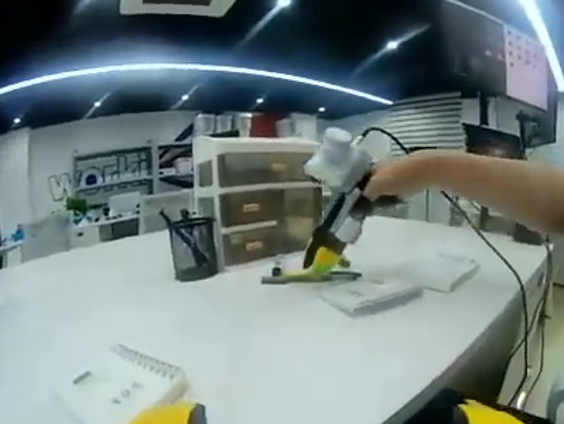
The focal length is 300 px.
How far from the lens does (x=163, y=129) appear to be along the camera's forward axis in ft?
17.061

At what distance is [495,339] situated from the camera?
0.270 m

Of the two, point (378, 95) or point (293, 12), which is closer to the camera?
point (293, 12)

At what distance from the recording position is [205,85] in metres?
4.625

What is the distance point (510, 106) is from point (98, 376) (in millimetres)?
5489

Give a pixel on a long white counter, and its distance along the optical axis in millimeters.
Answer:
(282, 361), 231 millimeters

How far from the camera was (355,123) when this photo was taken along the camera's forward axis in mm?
5956

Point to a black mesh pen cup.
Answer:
(194,245)

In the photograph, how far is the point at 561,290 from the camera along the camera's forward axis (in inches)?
68.87

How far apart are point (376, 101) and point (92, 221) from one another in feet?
17.151

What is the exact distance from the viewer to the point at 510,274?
38.2 centimetres

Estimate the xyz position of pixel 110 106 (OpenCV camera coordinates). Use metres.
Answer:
(-3.088, -1.993, 4.487)

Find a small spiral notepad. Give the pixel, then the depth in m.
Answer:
(123,389), 0.177 m

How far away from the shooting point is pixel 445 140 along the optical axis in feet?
14.954

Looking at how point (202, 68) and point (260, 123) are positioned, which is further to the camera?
point (260, 123)

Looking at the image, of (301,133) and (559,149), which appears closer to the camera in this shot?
(559,149)

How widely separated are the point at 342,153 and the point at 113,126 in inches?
218.27

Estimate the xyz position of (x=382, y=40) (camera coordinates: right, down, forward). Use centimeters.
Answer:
(115.0, -227.1, 322.8)

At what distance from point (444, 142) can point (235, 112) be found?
12.894 ft

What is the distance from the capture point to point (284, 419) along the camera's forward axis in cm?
16.0
